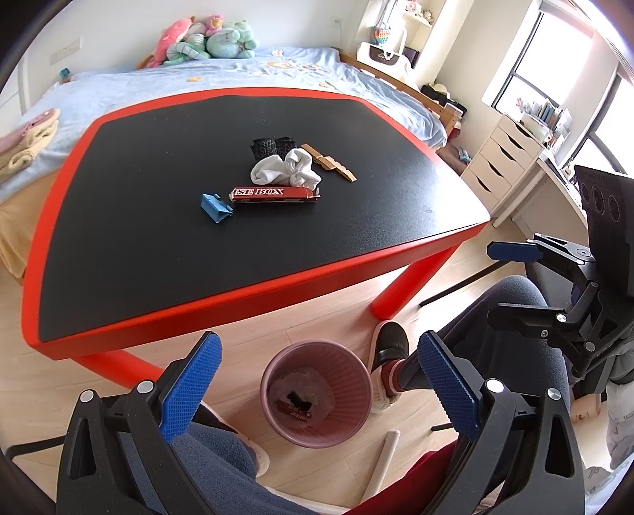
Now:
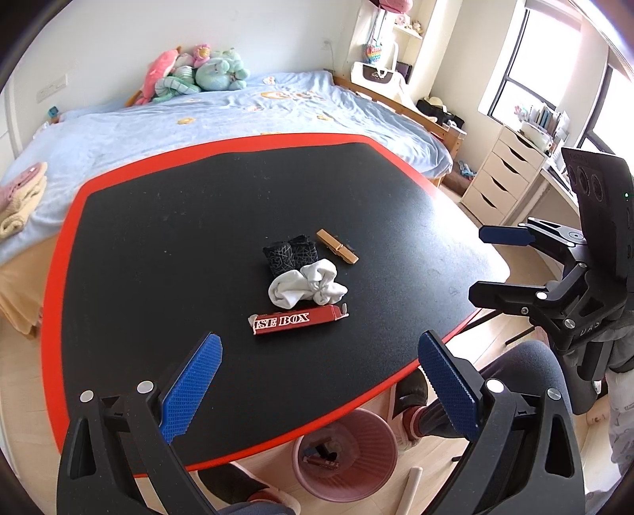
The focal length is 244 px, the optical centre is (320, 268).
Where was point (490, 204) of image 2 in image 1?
[485, 188]
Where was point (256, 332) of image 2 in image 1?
[234, 199]
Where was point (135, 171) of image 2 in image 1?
[147, 106]
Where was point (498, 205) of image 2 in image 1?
[493, 189]
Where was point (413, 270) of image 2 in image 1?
[389, 186]
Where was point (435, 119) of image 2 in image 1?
[436, 102]
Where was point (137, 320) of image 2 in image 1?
[130, 196]
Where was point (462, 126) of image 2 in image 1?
[463, 111]
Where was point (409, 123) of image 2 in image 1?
[408, 99]
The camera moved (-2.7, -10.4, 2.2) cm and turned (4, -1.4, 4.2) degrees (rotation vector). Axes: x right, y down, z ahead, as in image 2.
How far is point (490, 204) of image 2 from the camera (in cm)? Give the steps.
Same point in image 1: (485, 188)
Lens distortion: too large to triangulate
Depth: about 128.8 cm
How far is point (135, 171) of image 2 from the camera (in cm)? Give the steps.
Same point in image 1: (147, 106)
Lens distortion: too large to triangulate
Depth: about 33.7 cm
